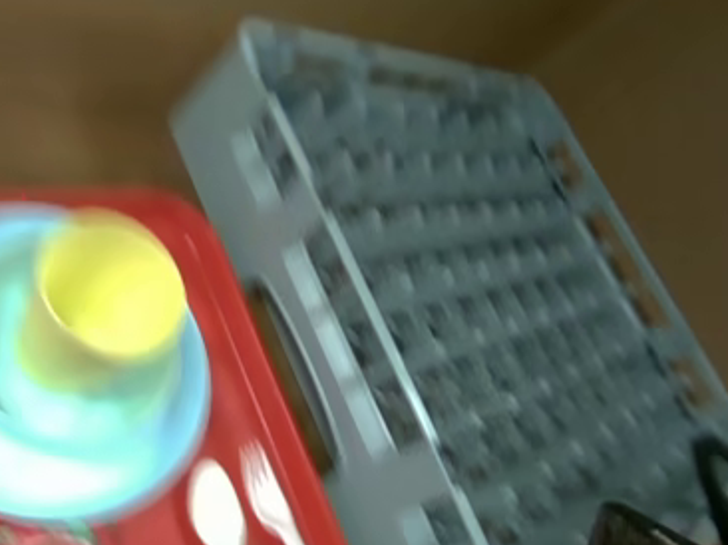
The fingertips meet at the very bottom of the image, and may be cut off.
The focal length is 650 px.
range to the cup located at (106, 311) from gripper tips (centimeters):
24
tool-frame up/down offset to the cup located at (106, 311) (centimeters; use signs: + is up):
-7
